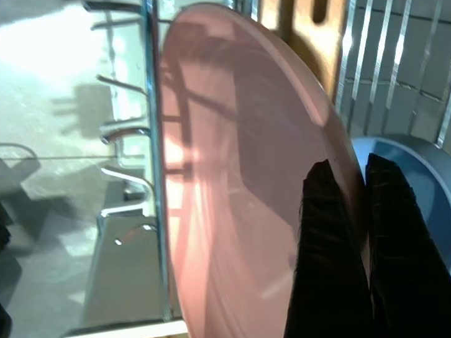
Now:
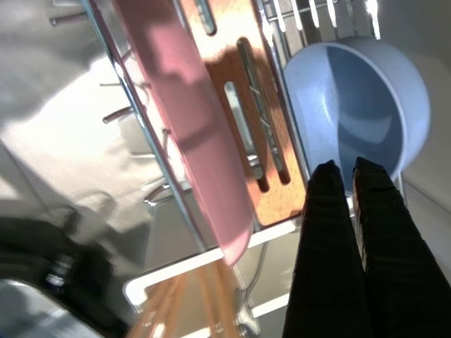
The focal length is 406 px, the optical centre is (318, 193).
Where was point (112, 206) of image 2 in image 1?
[32, 167]
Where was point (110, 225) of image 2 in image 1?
[22, 187]
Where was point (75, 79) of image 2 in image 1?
[43, 13]
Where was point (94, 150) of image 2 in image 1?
[35, 100]
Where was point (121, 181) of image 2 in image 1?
[55, 144]
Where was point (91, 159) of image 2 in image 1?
[28, 109]
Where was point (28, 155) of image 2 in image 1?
out of view
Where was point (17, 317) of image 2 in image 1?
out of view
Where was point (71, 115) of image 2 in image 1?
[20, 52]
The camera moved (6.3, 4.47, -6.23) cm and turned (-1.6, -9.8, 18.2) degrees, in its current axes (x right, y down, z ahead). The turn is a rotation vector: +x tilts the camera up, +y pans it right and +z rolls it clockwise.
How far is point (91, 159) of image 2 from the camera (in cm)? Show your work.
Match in image 1: (28, 109)
Lens distortion: small
With the camera's turn undone = (28, 109) rotated by (1.6, 9.8, -18.2) degrees = (109, 182)
Shift in y = 182 - 159 = 23 px
Pixels from centre = 182 - 193 = -11 px
Depth = (focal length × move down - pixels from centre × move ahead) / shift = (406 × 4.47 - (-11) × (-6.23)) / 23 = (1814.82 - 68.53) / 23 = 1746.29 / 23 = 75.9 cm
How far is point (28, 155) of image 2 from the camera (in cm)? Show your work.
Match in image 1: out of view, so can't triangulate
Estimated depth ≈ 71.0 cm
